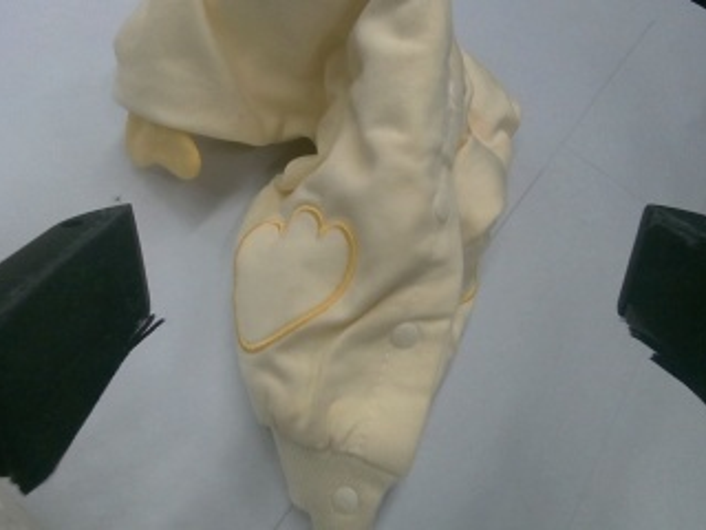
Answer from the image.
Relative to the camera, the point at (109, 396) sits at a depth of 0.182m.
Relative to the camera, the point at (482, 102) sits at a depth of 0.235m.
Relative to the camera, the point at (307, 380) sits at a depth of 0.154m.
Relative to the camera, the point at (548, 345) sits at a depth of 0.228m.
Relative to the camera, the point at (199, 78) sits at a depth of 0.189m.
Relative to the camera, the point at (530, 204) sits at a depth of 0.267m.
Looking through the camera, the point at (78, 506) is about 0.164m away.
